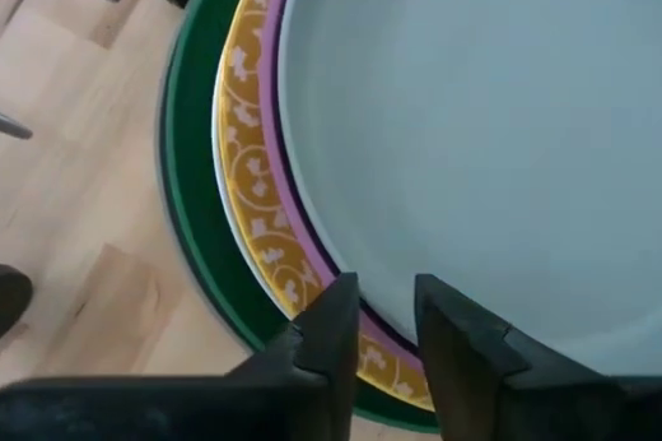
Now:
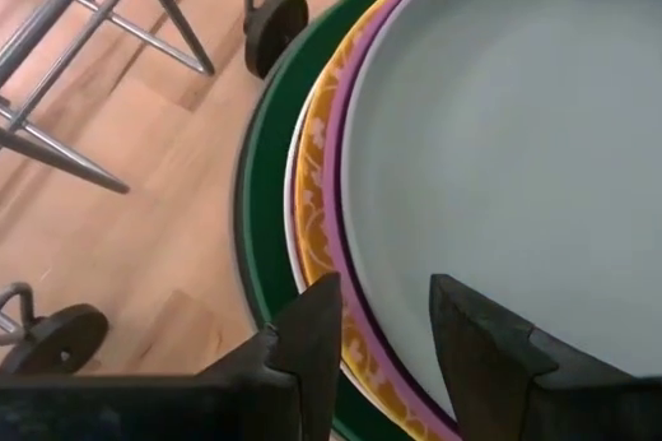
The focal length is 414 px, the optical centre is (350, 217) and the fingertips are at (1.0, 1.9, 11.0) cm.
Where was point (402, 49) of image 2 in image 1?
out of view
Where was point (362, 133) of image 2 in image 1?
[297, 65]
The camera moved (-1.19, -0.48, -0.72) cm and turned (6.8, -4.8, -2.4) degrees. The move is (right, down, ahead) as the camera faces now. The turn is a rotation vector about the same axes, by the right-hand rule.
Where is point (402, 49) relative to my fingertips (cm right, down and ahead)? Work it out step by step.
Match in image 1: out of view, so can't triangulate
Depth by eye ≈ 13.6 cm
Right of the camera = (x − centre x) × depth / focal length = (402 − 350) × 13.6 / 414 = 1.7 cm
Down from the camera = (y − centre y) × depth / focal length = (49 − 217) × 13.6 / 414 = -5.5 cm
Offset = (right, down, depth) − fingertips = (1.7, -5.5, 13.6) − (1.0, 1.9, 11.0) = (0.7, -7.4, 2.6) cm
Between the fingers? no
